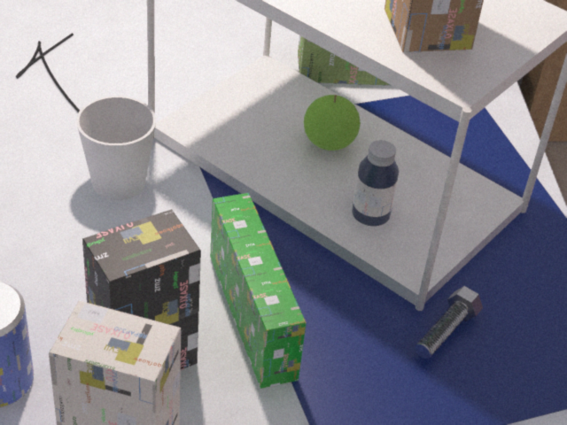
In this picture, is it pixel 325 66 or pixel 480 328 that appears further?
pixel 325 66

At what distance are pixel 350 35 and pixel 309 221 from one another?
0.845 feet

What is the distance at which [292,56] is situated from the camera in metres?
1.52

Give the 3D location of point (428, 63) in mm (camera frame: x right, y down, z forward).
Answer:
(139, -144, 1059)

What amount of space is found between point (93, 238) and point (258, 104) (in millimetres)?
454

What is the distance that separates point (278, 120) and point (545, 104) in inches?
53.06

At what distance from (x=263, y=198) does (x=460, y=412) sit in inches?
13.70

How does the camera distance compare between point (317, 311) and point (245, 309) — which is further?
point (317, 311)

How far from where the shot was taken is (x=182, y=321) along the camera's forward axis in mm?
1063

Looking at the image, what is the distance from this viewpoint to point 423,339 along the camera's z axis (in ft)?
3.73

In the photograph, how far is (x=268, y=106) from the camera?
140.7 cm

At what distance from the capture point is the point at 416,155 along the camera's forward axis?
135.9cm

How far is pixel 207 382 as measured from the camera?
3.628ft

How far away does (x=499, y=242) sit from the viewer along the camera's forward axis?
4.208ft

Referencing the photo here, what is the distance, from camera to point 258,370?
3.603 feet

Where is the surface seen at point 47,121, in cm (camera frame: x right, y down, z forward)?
(-29.7, -11.4, 138.3)

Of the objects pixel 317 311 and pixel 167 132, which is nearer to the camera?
pixel 317 311
